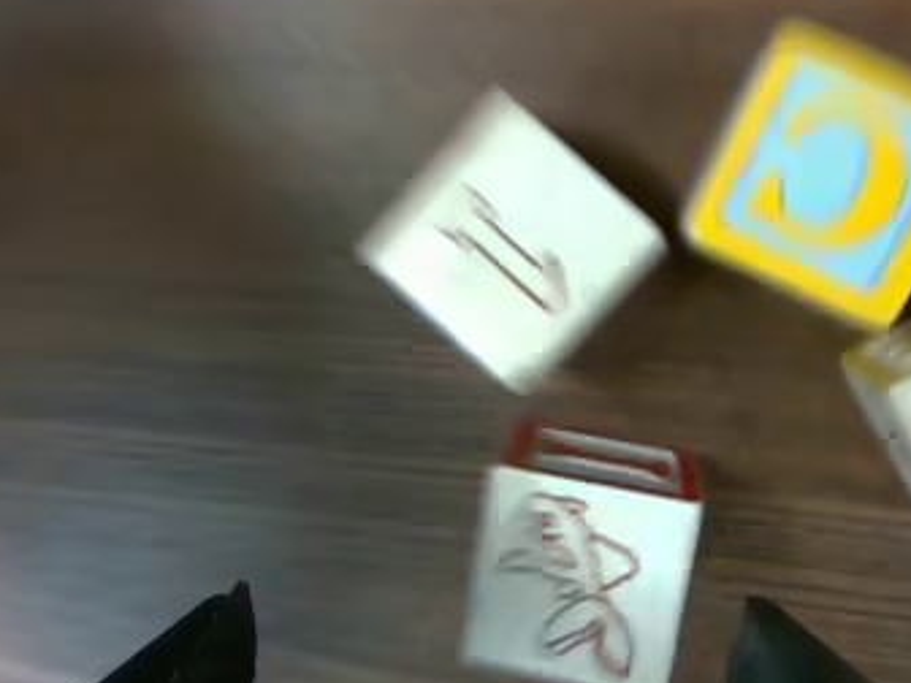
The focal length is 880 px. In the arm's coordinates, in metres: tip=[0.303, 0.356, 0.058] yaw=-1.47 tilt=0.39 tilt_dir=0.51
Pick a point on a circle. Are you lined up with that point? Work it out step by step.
Circle: pixel (839, 172)
Going straight down, the gripper lands at: (524, 547)
Error right in the image ~ 0.040 m
Error up in the image ~ 0.052 m
Image right, in the arm's axes = (cos(yaw), sin(yaw)) = (cos(-1.47), sin(-1.47)) = (0.101, -0.995)
Image up, in the arm's axes = (-sin(yaw), cos(yaw)) = (0.995, 0.101)
Move = error right * image right + error up * image up = 0.040 * (0.101, -0.995) + 0.052 * (0.995, 0.101) = (0.056, -0.035) m
Goal = tip + move = (0.303, 0.356) + (0.056, -0.035) = (0.359, 0.321) m
Length of the move = sqrt(0.056**2 + (-0.035)**2) = 0.066 m
Lined up (within 0.02 m)? 0.066 >= 0.02, so no
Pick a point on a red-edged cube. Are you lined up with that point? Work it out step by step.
Red-edged cube: pixel (578, 565)
Going straight down, the gripper lands at: (524, 547)
Error right in the image ~ 0.008 m
Error up in the image ~ -0.002 m
Image right, in the arm's axes = (cos(yaw), sin(yaw)) = (cos(-1.47), sin(-1.47)) = (0.101, -0.995)
Image up, in the arm's axes = (-sin(yaw), cos(yaw)) = (0.995, 0.101)
Move = error right * image right + error up * image up = 0.008 * (0.101, -0.995) + (-0.002) * (0.995, 0.101) = (-0.001, -0.008) m
Goal = tip + move = (0.303, 0.356) + (-0.001, -0.008) = (0.302, 0.348) m
Length of the move = sqrt((-0.001)**2 + (-0.008)**2) = 0.008 m
Lined up (within 0.02 m)? 0.008 < 0.02, so yes
